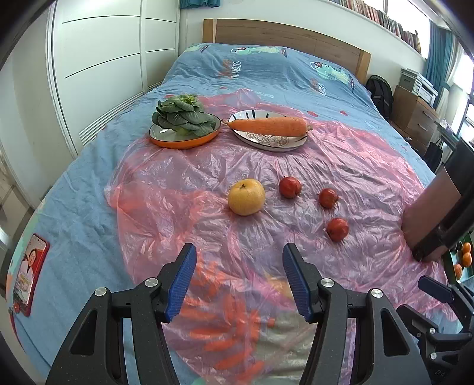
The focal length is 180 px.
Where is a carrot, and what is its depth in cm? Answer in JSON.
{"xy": [285, 126], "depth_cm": 37.6}
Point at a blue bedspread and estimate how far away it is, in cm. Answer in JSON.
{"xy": [307, 88], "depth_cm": 83.1}
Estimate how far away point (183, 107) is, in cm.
32.6
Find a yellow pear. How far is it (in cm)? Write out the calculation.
Location: (246, 198)
Edge pixels: (228, 203), (264, 191)
Apparent size = √((264 − 228)² + (203 − 191)²) = 38 px
Physical size ≈ 5.2 cm
Distance from the camera = focal length × physical size / apparent size = 180 × 5.2 / 38 = 24.6 cm
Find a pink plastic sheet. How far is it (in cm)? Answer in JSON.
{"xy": [239, 328], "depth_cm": 15.2}
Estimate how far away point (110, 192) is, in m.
0.25
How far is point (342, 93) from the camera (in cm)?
90.8
